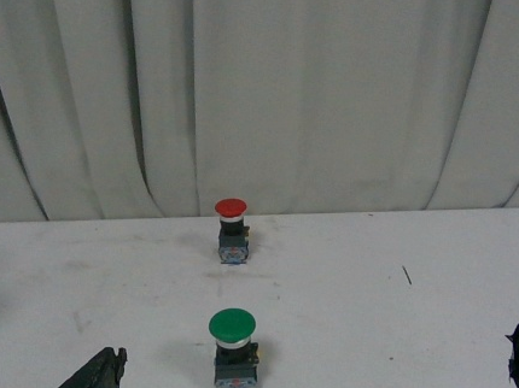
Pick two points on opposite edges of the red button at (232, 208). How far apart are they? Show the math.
True size ~ 3.8 cm
Edges: (215, 208), (246, 208)
Apparent size = 246 - 215 = 31 px
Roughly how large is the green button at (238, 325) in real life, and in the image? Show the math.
True size ~ 3.8 cm
Edges: (209, 325), (255, 325)
Apparent size = 255 - 209 = 46 px
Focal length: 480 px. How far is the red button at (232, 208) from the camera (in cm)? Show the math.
Depth = focal length * true size / apparent size = 480 * 3.8 / 31 = 58.8 cm
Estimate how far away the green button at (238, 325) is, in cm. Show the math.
Depth = focal length * true size / apparent size = 480 * 3.8 / 46 = 39.7 cm
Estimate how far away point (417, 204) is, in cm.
70.9
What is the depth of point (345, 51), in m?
0.572
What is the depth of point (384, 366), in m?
0.455
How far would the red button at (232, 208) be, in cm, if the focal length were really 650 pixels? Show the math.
Depth = focal length * true size / apparent size = 650 * 3.8 / 31 = 79.7 cm
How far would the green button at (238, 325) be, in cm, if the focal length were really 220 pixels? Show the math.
Depth = focal length * true size / apparent size = 220 * 3.8 / 46 = 18.2 cm
